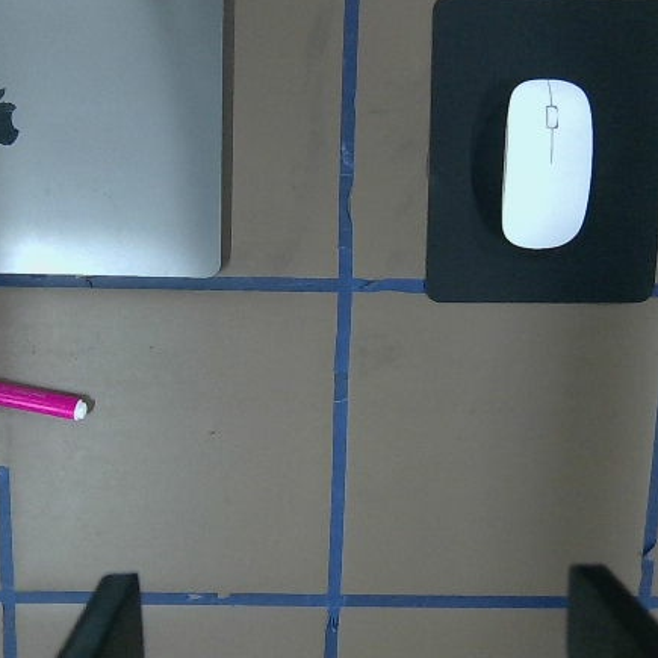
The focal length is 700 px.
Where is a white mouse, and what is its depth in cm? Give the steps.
Location: (548, 150)
Endpoints: (543, 248), (553, 79)
Size in the image = sqrt((553 - 543)^2 + (248 - 79)^2) = 169 px
Actual size ≈ 11.3 cm
Depth = focal length * actual size / size in the image = 700 * 11.3 / 169 = 46.8 cm
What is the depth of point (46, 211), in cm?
48.3
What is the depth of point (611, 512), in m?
0.53
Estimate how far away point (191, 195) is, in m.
0.48
